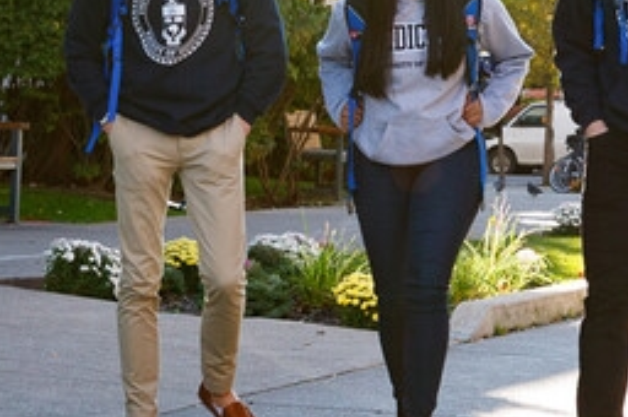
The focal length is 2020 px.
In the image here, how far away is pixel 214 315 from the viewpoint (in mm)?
6481

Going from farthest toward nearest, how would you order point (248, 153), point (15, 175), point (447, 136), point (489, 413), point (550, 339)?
1. point (248, 153)
2. point (15, 175)
3. point (550, 339)
4. point (489, 413)
5. point (447, 136)

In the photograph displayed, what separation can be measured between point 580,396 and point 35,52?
44.9 feet

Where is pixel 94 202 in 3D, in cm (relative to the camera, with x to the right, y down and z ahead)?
(-213, -6, 1964)

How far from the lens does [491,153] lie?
41.2 m

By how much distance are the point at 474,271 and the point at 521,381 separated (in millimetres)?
2828

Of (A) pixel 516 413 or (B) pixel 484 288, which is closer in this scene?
(A) pixel 516 413

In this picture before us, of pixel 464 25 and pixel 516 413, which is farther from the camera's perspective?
pixel 516 413

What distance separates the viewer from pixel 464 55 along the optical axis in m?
6.19

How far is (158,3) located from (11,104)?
14.1m

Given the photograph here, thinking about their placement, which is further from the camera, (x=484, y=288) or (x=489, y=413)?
(x=484, y=288)

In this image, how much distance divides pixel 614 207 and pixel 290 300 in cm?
517

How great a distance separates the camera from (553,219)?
20027 millimetres

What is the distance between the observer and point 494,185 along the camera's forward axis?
3555cm

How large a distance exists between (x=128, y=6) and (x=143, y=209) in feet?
2.08

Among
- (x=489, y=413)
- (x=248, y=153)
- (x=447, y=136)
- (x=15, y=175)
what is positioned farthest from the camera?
(x=248, y=153)

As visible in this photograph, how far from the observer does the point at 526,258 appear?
494 inches

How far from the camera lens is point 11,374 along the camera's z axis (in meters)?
8.15

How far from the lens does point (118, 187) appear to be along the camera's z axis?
6.45 metres

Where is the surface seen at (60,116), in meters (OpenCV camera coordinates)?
(-2.55, -0.93, 20.34)

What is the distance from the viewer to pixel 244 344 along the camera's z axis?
31.3 feet

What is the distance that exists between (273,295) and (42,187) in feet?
33.7

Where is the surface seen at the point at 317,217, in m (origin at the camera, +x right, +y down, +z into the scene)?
(0.04, 0.08, 19.25)
